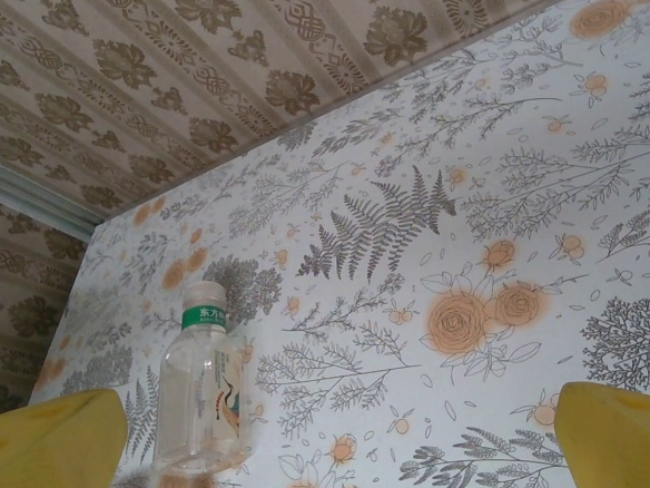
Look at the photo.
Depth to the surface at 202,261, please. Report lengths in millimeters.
514
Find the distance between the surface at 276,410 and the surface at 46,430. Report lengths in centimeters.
29.9
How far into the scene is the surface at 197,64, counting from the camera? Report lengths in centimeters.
49.7
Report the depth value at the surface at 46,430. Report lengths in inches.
2.9
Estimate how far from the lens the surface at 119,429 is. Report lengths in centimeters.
9.4
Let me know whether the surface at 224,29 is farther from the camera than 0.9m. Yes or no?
No
